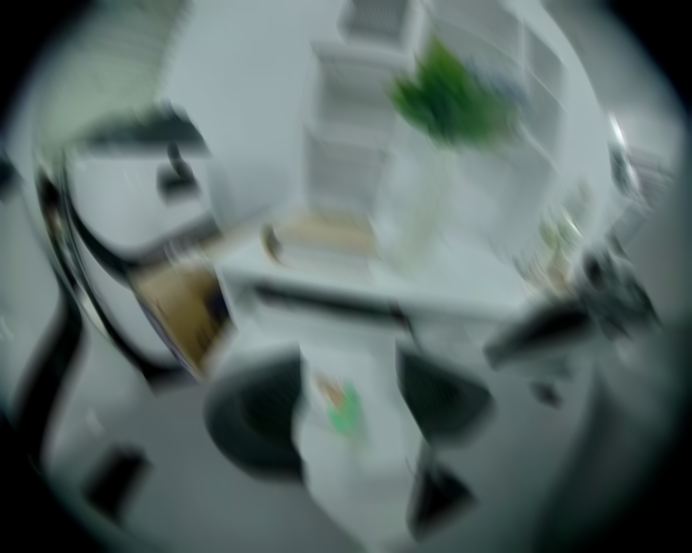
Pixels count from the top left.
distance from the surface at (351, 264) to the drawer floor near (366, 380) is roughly 23.6 centimetres
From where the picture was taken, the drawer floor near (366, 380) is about 29.0 centimetres away.
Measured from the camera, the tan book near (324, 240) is 21.2 centimetres away.
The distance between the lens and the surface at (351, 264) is 22.9 centimetres.
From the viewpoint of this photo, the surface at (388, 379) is 29.8 centimetres away.
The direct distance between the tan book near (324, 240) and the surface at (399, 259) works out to 13.3 centimetres.
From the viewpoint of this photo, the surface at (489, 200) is 64.5 centimetres away.
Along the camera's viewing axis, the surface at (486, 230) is 72.6 centimetres out.
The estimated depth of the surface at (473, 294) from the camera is 25.8 centimetres.
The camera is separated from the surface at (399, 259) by 26.9 centimetres.
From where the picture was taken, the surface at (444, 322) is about 25.1 centimetres away.
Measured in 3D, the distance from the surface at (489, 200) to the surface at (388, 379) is 95.2 centimetres.
